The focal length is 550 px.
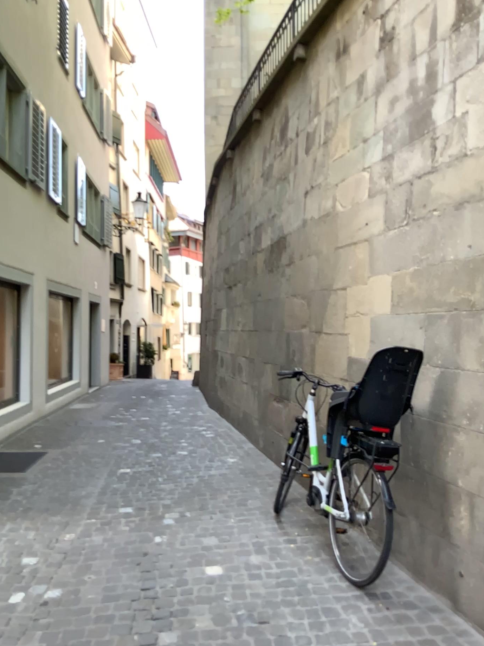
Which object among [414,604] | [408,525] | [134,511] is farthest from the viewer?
[134,511]

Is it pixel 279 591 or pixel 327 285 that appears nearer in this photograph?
pixel 279 591

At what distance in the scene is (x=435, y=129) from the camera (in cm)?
313

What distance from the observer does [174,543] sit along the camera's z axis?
3.66m

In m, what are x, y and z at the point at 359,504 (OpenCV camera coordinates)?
(0.69, 1.07, 3.29)

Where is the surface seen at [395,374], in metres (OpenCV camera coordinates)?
(0.83, 0.28, 3.00)

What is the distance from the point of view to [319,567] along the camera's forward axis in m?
3.27

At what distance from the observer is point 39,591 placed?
10.1 ft

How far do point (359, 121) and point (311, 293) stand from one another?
1458 mm

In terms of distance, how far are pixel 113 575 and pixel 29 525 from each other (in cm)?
112

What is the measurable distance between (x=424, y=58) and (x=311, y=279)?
2.04 metres

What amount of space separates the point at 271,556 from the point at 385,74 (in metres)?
3.23

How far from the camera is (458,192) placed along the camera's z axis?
291 cm

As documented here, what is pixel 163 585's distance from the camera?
10.2 feet

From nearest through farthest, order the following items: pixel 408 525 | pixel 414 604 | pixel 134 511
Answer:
pixel 414 604
pixel 408 525
pixel 134 511

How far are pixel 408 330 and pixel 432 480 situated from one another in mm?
865

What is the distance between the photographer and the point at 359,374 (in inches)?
150

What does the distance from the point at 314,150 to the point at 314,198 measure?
1.49ft

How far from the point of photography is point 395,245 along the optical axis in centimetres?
349

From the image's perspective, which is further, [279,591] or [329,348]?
[329,348]

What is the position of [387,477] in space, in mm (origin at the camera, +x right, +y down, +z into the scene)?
(849, 900, 3227)

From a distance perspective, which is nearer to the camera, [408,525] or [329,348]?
[408,525]

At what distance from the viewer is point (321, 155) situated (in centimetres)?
476
